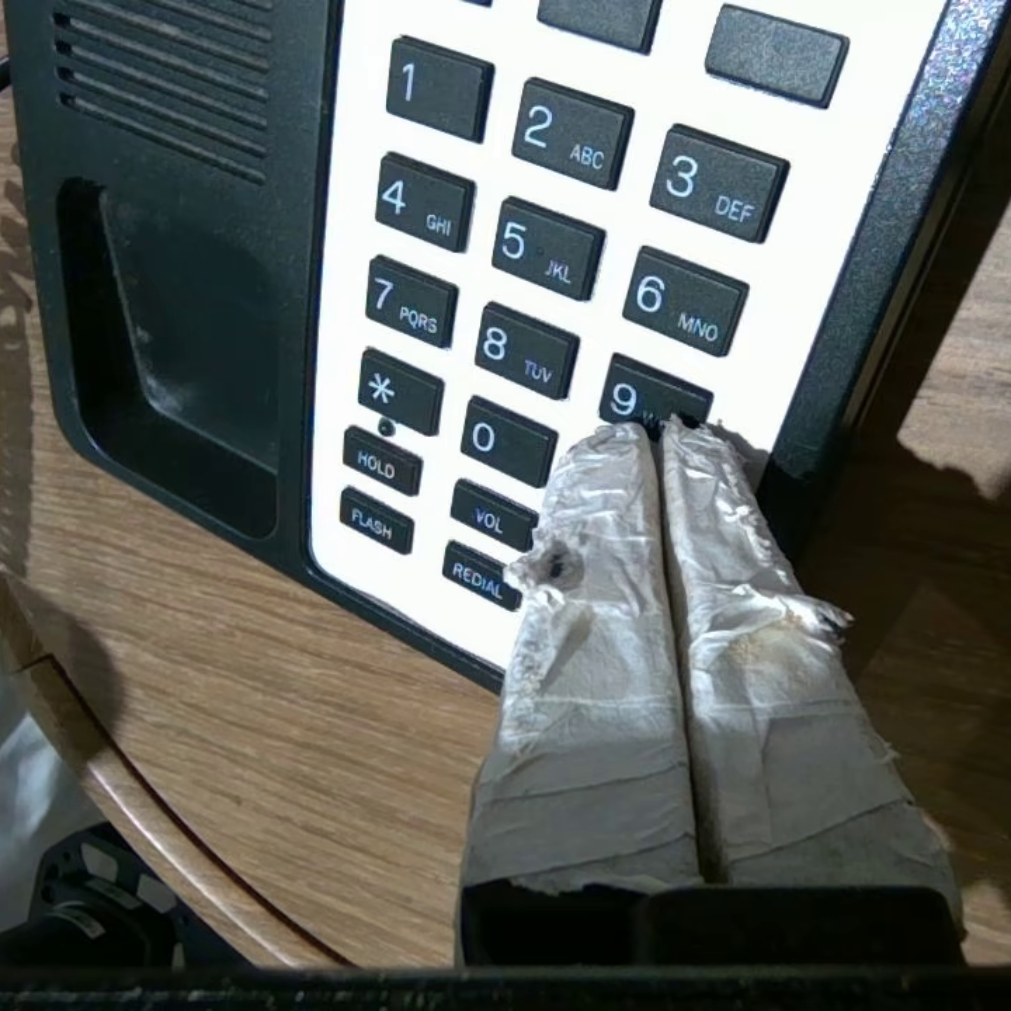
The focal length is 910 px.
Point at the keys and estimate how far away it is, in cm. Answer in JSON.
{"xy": [544, 267], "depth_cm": 11.9}
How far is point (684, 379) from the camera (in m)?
0.12
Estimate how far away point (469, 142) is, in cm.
11.7
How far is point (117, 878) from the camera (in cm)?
52.3
